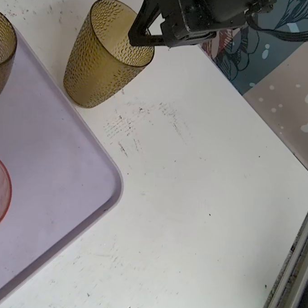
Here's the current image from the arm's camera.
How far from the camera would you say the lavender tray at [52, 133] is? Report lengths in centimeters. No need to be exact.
36 cm
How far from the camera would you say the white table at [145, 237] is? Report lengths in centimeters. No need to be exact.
36 cm
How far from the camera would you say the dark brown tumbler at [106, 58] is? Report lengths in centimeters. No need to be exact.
29 cm
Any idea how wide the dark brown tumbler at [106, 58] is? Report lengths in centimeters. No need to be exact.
7 cm
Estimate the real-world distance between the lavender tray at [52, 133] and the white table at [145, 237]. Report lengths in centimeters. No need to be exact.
16 cm
